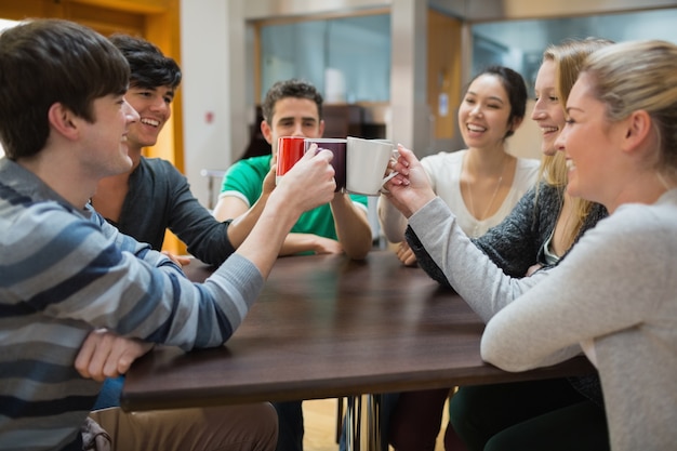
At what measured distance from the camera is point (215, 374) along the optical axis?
86cm

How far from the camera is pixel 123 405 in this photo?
804 millimetres

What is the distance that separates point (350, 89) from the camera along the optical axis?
14.3 ft

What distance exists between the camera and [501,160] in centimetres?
218

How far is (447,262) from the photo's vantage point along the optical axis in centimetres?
115

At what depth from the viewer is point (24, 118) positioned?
35.2 inches

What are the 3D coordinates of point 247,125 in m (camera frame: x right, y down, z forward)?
(-0.64, -0.69, 4.39)

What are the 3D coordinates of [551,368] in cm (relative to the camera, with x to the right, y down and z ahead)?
(31, 21, 93)

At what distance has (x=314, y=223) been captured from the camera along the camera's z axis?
2109 mm

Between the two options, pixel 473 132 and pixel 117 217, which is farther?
pixel 473 132

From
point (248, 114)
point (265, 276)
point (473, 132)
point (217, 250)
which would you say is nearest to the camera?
point (265, 276)

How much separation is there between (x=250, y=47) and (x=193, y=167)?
987mm

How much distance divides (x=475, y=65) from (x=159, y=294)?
11.9 ft

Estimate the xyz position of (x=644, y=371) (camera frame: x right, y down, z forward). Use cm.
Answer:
(41, 19, 84)

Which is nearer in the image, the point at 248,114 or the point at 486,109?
the point at 486,109

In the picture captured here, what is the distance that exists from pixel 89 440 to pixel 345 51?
12.1 ft

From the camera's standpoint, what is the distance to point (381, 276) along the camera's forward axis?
150 centimetres

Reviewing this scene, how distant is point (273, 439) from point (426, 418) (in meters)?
0.55

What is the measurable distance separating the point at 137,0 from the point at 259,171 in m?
2.16

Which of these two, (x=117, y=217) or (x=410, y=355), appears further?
(x=117, y=217)

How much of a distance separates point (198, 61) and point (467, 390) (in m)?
3.30

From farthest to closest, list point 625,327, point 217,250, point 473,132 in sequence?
point 473,132
point 217,250
point 625,327

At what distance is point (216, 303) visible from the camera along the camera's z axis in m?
0.96
